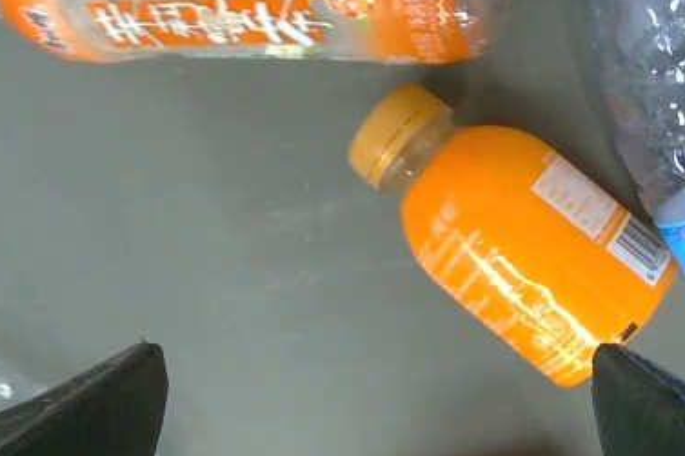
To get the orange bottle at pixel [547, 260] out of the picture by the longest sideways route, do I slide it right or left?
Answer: left
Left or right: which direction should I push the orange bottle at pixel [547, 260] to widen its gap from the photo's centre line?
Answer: right
